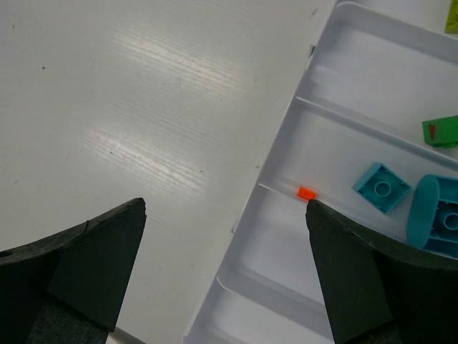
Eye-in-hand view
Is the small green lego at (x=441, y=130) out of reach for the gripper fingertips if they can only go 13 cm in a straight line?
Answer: Yes
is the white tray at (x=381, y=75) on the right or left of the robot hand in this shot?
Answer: Right
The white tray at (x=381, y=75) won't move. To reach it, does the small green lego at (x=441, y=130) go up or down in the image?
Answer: Up
